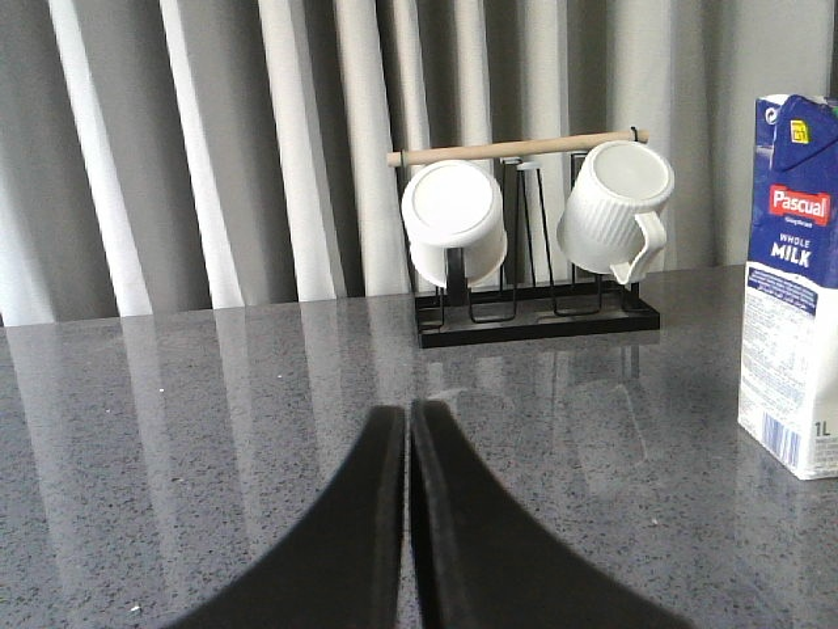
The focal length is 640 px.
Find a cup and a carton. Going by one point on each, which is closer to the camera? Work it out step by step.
Cup: pixel (612, 232), depth: about 54.4 cm
Carton: pixel (790, 321), depth: about 34.8 cm
Comparison: 34.8 < 54.4
Closer: carton
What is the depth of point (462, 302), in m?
0.567
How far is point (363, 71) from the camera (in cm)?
70.3
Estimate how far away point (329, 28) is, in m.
0.732
